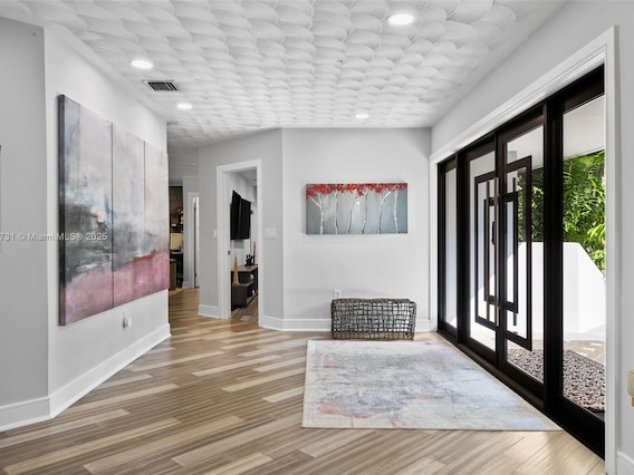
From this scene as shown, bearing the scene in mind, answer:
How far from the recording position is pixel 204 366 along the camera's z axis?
4.45 metres

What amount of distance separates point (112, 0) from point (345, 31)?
4.83ft

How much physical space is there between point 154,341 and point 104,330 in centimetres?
127

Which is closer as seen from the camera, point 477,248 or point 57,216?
point 57,216

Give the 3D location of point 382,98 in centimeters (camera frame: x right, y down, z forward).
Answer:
(66, -141, 489)

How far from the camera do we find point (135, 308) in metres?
4.79

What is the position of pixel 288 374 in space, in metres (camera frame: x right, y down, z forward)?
(-0.24, 1.18, 4.17)

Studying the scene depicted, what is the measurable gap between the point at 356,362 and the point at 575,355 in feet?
6.44

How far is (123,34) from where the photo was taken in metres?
3.34

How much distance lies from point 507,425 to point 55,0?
3.76 metres

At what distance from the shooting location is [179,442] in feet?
9.19

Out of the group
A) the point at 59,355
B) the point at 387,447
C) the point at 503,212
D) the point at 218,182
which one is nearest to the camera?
the point at 387,447

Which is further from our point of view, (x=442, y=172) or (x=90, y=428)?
(x=442, y=172)

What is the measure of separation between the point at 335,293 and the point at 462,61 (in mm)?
3279

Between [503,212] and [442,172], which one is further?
[442,172]

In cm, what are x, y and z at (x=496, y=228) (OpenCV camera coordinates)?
(157, -8, 424)

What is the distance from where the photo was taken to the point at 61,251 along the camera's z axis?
3.38 m

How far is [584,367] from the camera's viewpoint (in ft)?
10.2

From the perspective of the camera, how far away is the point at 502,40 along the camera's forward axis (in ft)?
11.2

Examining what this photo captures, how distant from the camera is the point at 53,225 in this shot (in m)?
3.32

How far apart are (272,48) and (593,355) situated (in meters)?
3.04

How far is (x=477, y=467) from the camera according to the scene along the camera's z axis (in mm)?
2479

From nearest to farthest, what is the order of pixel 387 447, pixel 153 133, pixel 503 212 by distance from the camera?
pixel 387 447
pixel 503 212
pixel 153 133
